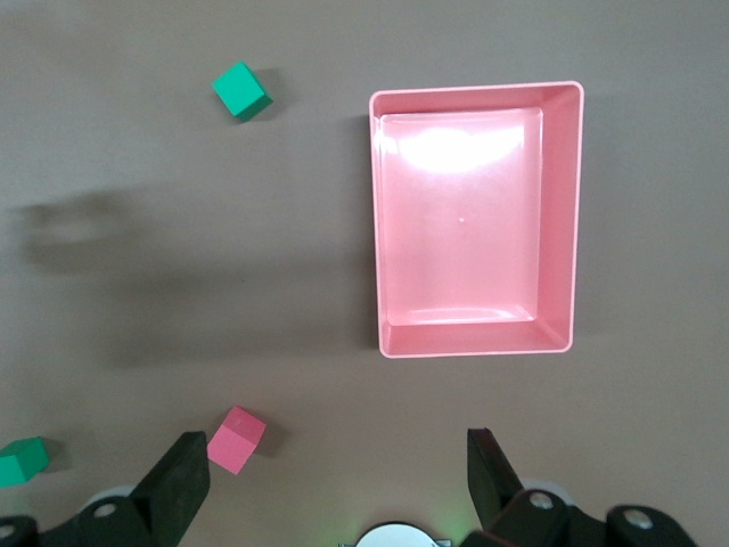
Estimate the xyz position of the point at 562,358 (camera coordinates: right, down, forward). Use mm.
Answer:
(292, 124, 657)

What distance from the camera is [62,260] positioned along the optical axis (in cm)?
65.8

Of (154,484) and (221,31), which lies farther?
(221,31)

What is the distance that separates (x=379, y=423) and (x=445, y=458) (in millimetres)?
121

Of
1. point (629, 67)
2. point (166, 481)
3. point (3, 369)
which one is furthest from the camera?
point (3, 369)

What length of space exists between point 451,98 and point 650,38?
0.281 meters

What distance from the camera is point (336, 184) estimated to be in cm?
61.9

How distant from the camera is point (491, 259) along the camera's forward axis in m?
0.631

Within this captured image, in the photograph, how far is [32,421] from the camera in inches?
28.23

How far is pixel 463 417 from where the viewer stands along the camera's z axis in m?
0.684

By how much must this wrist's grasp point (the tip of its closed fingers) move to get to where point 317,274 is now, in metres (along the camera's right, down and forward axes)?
(-0.062, -0.062, 0.483)

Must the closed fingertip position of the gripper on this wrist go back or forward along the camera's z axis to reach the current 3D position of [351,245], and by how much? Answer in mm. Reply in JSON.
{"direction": "forward", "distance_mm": 472}

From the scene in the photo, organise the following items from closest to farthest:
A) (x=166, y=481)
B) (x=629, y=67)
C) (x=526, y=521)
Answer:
(x=526, y=521), (x=166, y=481), (x=629, y=67)

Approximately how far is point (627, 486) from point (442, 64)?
0.701 meters

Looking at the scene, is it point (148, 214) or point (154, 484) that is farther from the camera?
point (148, 214)

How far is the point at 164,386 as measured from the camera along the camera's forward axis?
0.694 meters

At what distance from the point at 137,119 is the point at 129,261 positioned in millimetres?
205

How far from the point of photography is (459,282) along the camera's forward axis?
0.641 m

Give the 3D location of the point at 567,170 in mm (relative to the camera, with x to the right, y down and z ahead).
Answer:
(243, -127, 532)

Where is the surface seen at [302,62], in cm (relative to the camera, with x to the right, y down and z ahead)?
(-8.7, -28.6, 58.7)

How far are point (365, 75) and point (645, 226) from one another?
44.0cm

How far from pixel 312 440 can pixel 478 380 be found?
28.0 centimetres

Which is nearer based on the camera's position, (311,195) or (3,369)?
(311,195)

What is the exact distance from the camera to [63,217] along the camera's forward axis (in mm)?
644

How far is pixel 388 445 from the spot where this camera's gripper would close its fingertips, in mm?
576

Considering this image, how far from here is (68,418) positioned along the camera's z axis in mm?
713

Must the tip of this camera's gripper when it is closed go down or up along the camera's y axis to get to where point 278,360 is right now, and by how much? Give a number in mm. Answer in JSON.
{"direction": "down", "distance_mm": 71}
